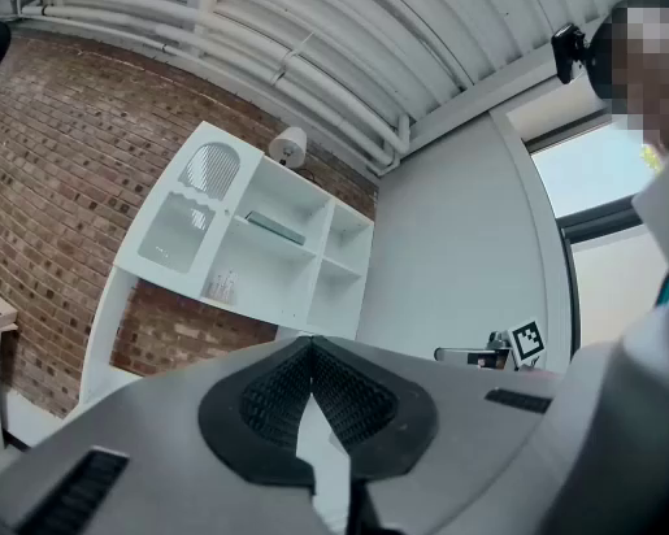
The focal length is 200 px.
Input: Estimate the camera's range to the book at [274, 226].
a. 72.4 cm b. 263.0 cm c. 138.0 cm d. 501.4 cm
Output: a
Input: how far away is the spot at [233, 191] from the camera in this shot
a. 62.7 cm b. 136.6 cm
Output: a
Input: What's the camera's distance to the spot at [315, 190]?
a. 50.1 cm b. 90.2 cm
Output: b
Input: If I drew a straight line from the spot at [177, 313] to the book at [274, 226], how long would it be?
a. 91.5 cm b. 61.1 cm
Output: b
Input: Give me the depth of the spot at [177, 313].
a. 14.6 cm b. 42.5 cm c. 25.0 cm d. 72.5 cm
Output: d
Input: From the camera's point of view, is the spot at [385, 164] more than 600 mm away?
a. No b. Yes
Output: b
